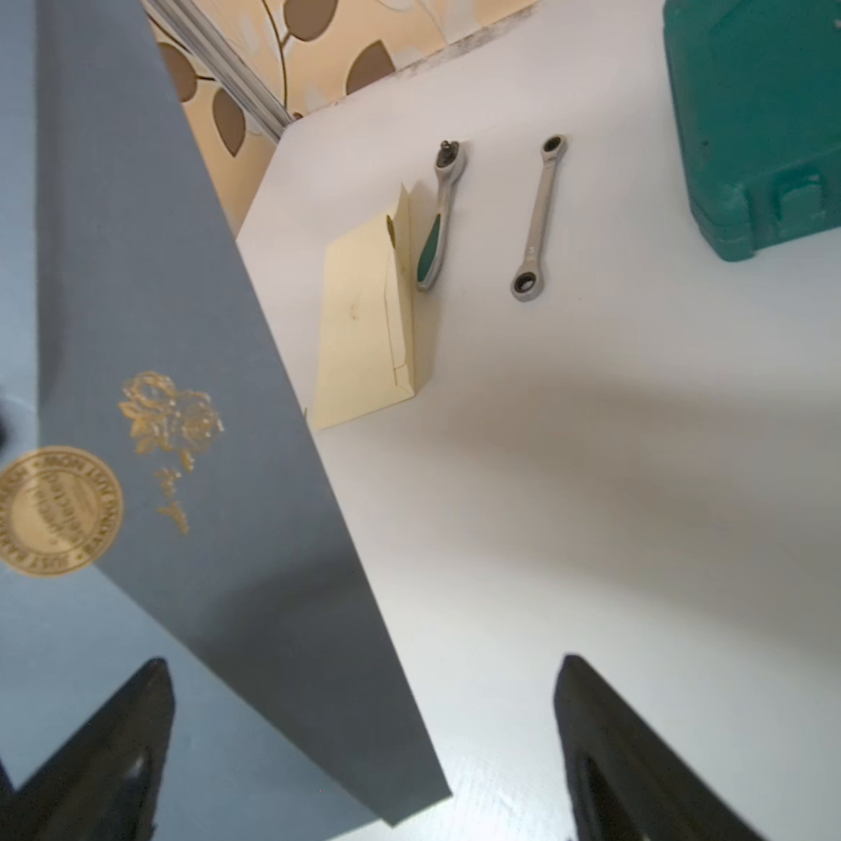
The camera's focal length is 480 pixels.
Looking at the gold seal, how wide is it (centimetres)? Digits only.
3.0
